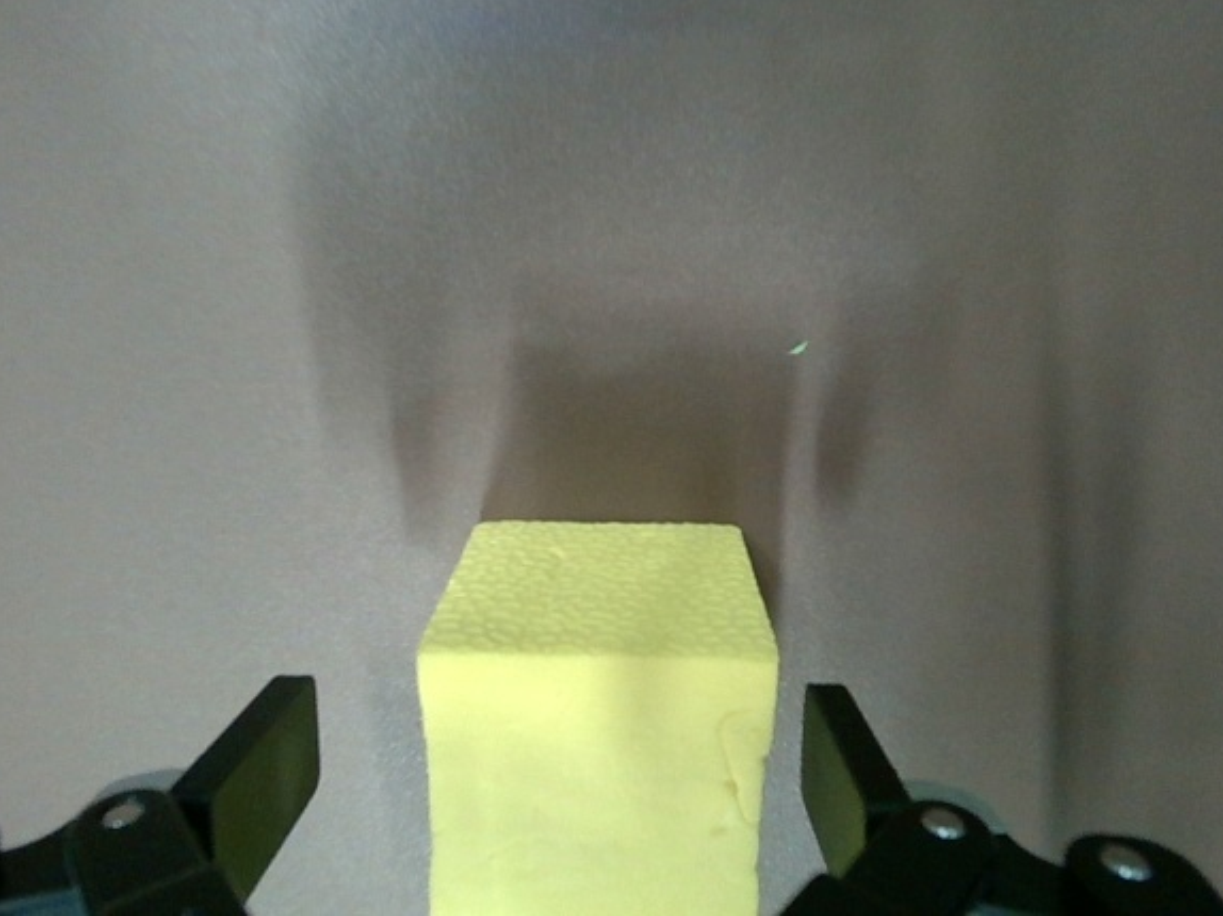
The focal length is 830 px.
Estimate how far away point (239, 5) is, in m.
0.164
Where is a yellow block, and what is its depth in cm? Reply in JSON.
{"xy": [599, 659], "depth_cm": 13.3}
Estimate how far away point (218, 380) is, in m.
0.181
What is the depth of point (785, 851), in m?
0.210
